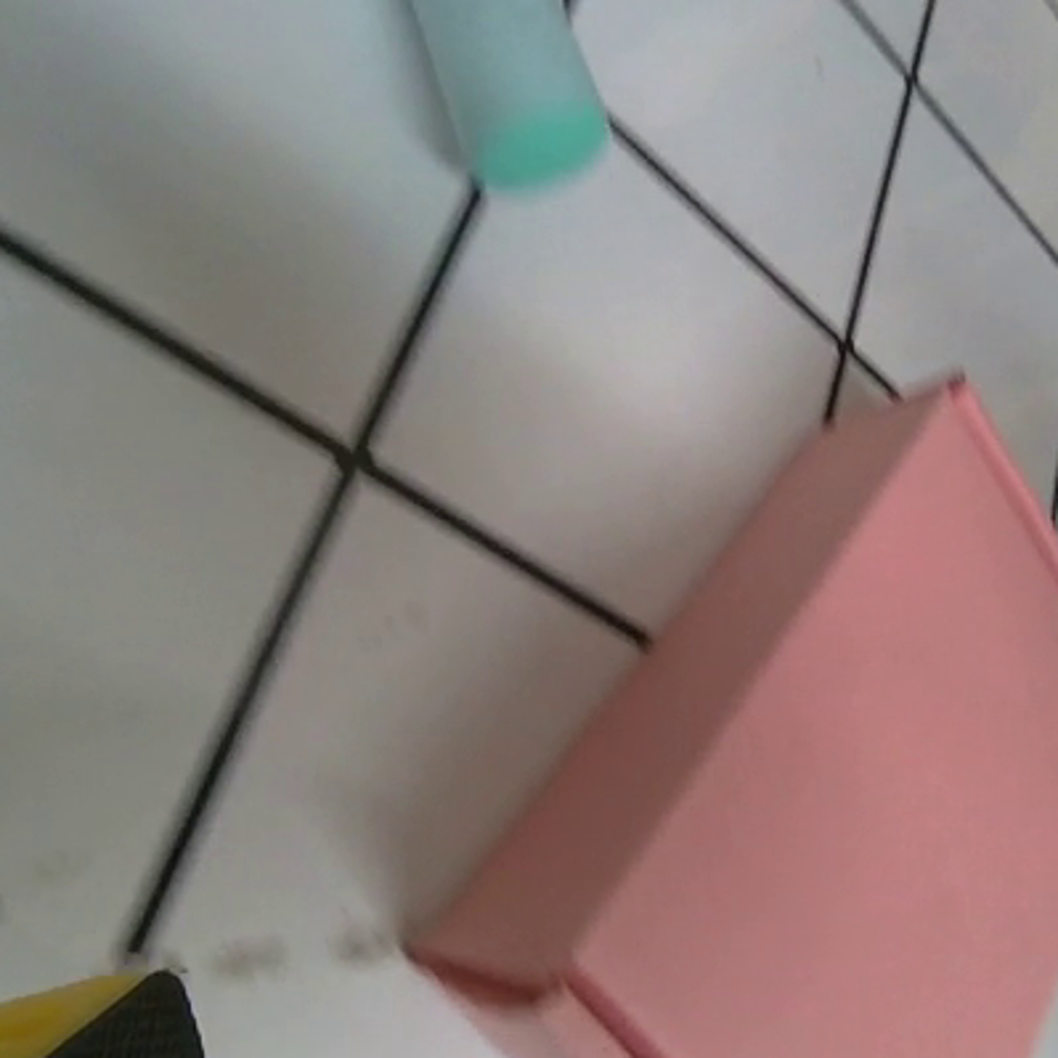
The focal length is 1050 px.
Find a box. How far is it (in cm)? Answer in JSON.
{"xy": [836, 876], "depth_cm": 17.7}
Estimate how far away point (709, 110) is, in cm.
24.3
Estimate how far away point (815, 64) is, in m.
0.272
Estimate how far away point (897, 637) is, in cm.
19.5
